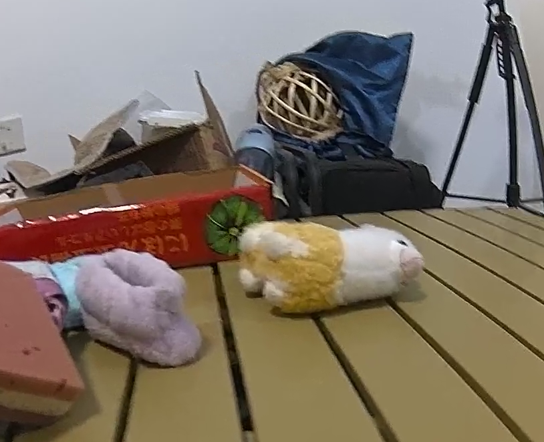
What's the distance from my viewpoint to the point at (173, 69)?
It's about 46.5 in away.
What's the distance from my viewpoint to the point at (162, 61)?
It's about 46.2 in away.
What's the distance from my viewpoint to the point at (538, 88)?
It's about 77.8 in away.
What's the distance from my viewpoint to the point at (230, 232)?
It's about 18.8 in away.
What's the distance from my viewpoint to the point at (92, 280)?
It's about 11.2 in away.
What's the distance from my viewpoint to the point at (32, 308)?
It's about 9.6 in away.
